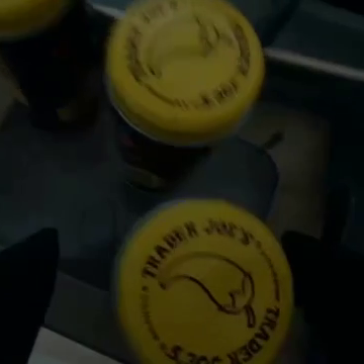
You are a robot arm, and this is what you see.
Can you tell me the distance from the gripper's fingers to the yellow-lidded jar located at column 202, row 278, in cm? ~3 cm.
